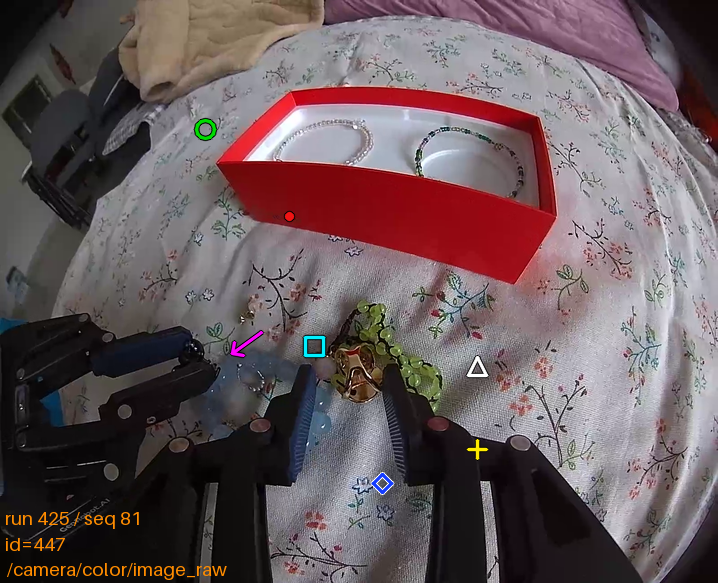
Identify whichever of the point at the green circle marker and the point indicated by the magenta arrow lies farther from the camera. The point at the green circle marker
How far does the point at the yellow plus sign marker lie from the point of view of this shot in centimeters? 6.8 centimetres
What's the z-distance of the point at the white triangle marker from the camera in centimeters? 11.9 centimetres
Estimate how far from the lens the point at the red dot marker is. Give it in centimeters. 16.7 centimetres
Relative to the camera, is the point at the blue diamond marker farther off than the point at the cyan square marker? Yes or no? No
